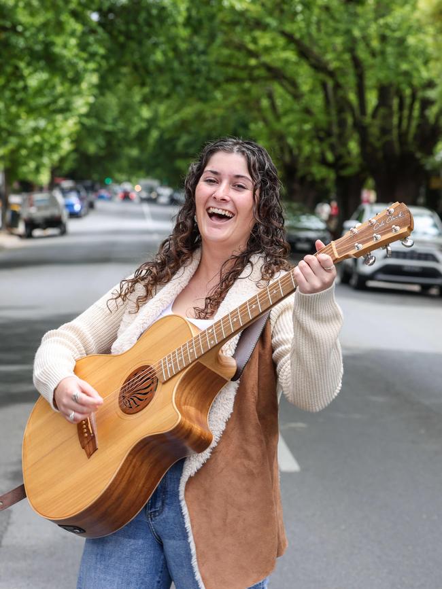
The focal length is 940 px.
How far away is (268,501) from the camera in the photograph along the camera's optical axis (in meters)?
2.27

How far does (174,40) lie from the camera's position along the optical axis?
1969 cm

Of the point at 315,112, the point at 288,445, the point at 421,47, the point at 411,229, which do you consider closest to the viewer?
the point at 411,229

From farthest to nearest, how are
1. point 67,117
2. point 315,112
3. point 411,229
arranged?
point 67,117 → point 315,112 → point 411,229

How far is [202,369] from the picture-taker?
2223mm

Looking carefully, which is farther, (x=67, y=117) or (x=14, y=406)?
(x=67, y=117)

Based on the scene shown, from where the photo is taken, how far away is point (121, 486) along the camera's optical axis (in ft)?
7.34

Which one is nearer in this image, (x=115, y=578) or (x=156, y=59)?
(x=115, y=578)

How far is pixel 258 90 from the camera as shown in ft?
110

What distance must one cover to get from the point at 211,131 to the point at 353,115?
9.75 m

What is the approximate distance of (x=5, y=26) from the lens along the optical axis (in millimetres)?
19203

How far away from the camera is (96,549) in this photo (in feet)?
7.57

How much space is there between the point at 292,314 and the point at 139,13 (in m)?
17.5

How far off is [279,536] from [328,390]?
42 centimetres

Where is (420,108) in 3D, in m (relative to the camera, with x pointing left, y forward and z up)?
(-6.20, 29.12, 5.79)

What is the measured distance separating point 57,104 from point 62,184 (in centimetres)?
3363

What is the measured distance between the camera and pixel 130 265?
2178 centimetres

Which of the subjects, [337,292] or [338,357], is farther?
[337,292]

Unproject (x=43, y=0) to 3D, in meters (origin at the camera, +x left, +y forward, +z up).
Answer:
(3.59, 18.98, 5.96)

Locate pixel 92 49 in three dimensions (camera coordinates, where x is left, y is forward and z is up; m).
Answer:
(2.60, 18.88, 4.93)

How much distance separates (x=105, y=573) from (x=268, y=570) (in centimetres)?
39

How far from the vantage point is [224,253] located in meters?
2.48

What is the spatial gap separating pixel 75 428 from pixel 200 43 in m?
19.5
